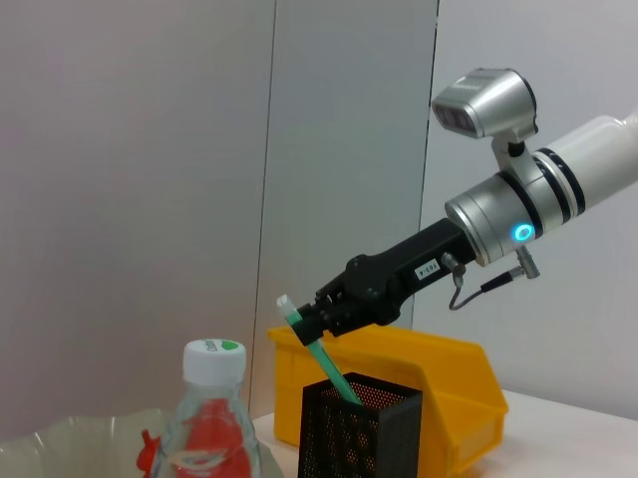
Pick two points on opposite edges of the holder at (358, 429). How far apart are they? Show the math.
True span: about 9.6 cm
Edges: (301, 425), (420, 425)
Span in the image = 420 - 301 = 119 px
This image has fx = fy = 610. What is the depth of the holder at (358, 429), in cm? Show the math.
Depth = focal length * true span / span in the image = 610 * 9.6 / 119 = 49.2 cm
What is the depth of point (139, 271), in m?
0.564
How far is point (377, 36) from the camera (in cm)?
86.8
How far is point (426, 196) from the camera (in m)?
1.023
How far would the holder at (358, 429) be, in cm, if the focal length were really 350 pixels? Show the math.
Depth = focal length * true span / span in the image = 350 * 9.6 / 119 = 28.2 cm
